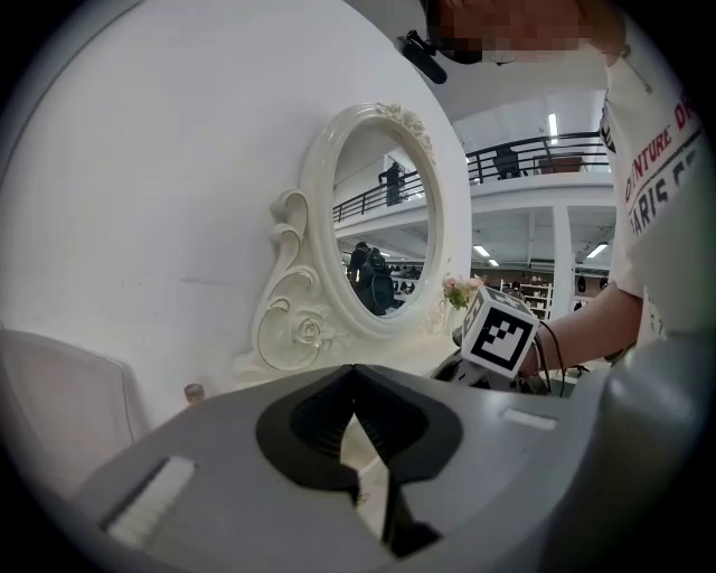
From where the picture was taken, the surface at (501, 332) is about 0.133 m away.
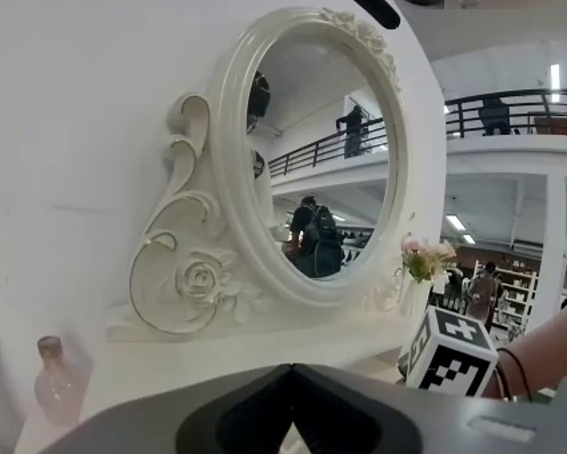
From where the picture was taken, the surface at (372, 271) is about 0.455 m away.
